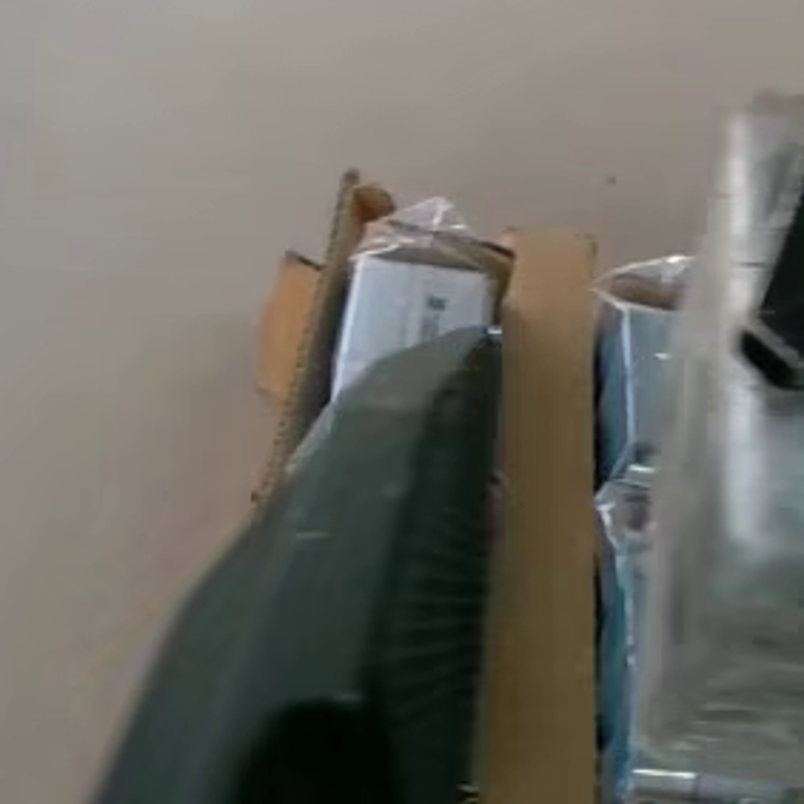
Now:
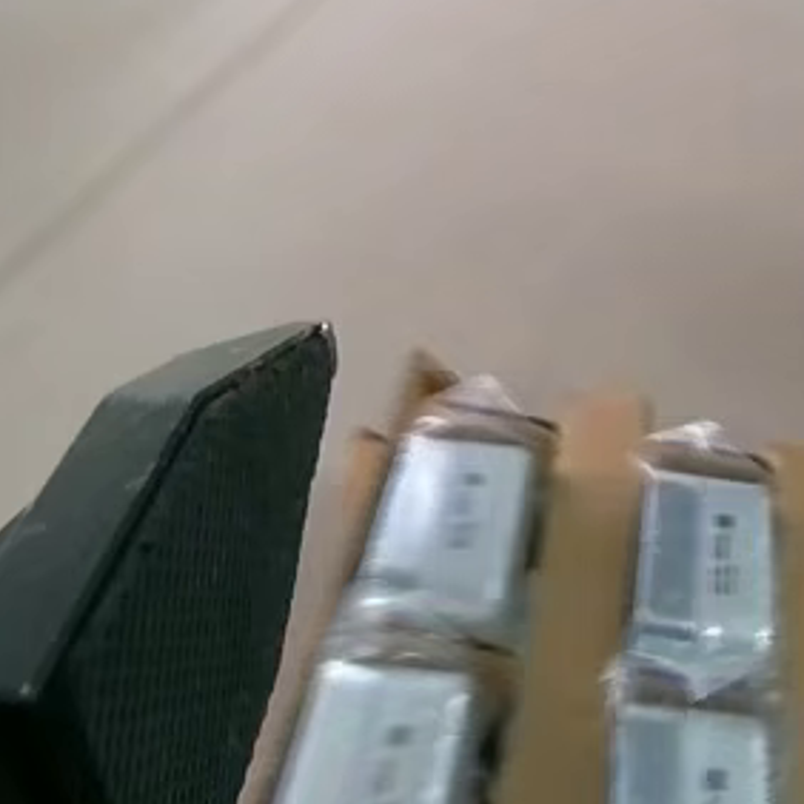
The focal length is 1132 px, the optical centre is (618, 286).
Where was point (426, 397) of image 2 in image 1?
[368, 220]
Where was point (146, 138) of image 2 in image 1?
out of view
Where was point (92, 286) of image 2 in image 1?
out of view
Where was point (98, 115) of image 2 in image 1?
out of view
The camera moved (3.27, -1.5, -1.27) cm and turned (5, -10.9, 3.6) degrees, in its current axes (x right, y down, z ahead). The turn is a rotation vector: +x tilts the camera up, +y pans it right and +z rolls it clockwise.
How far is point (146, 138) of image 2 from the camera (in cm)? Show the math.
Same point in image 1: out of view, so can't triangulate
Estimated depth ≈ 35.6 cm
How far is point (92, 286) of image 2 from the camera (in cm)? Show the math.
Same point in image 1: out of view, so can't triangulate
Estimated depth ≈ 30.2 cm
